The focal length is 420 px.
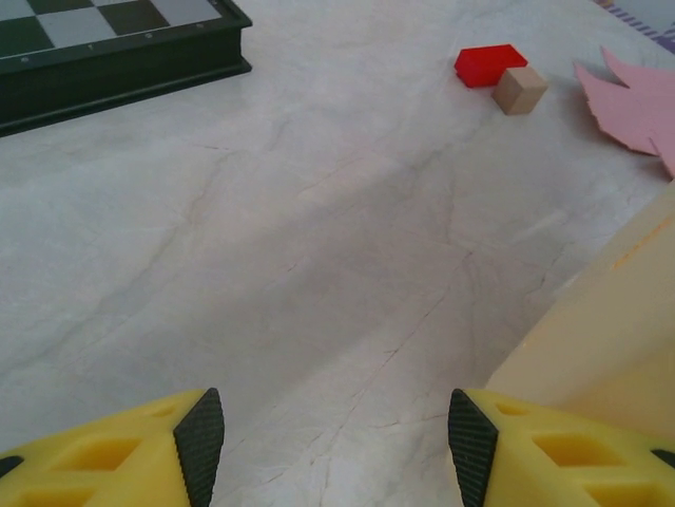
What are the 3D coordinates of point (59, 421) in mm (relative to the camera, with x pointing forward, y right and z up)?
(193, -128, -78)

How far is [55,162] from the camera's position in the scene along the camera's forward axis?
0.890ft

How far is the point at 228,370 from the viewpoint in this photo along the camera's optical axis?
0.22 m

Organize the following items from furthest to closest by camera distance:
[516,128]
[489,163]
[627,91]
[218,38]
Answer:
1. [627,91]
2. [516,128]
3. [489,163]
4. [218,38]

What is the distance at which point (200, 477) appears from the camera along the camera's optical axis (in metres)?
0.08

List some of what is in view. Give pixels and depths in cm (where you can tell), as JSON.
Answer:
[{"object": "red block", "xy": [490, 63], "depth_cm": 39.0}, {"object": "small wooden cube", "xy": [519, 89], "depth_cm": 36.8}, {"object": "yellow box panel", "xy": [606, 338]}]

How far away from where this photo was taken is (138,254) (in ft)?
0.81

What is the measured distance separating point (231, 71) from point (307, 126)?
0.08 m

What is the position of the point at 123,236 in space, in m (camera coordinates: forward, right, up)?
(0.251, -0.126, 0.011)

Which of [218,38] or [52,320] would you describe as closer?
[52,320]

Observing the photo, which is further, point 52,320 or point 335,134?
point 335,134

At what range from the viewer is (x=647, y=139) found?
0.40m

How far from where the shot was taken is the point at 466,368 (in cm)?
24.3

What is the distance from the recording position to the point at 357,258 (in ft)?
0.89

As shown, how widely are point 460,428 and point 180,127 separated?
0.960ft

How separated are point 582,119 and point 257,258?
1.167 feet

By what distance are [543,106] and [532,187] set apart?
12.3 cm

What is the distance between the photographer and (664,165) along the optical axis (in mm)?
382
